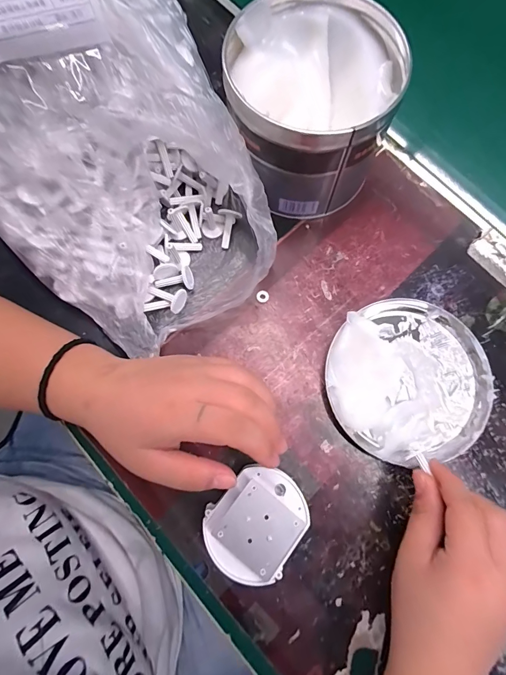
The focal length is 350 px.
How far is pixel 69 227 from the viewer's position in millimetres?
278

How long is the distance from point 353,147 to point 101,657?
37.2 centimetres

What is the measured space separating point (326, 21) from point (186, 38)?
0.368 feet

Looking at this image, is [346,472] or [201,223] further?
[201,223]

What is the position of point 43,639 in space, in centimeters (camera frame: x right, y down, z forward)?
(-12.3, 17.7, 21.7)

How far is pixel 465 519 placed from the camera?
8.30 inches

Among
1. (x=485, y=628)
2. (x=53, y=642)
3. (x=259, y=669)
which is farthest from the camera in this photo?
(x=259, y=669)

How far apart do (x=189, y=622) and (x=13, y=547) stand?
10.31 inches

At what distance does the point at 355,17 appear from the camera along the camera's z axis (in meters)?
0.256

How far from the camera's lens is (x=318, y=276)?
1.013 ft

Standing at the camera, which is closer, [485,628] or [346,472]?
[485,628]

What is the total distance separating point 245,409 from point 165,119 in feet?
0.616

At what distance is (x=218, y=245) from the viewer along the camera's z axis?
1.033 feet

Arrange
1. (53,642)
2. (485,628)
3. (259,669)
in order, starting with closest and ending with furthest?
1. (485,628)
2. (53,642)
3. (259,669)

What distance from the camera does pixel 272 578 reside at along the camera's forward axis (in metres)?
0.235

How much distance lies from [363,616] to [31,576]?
225 mm

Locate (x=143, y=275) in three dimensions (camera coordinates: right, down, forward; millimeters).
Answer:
(-87, -50, 284)

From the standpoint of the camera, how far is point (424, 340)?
29.7 cm

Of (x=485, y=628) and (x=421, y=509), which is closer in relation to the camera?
(x=485, y=628)

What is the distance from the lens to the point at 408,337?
11.73 inches

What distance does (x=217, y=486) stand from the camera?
0.705ft

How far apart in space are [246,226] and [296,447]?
194 mm

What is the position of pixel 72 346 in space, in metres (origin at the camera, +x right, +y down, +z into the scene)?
(-0.124, 0.006, 0.246)
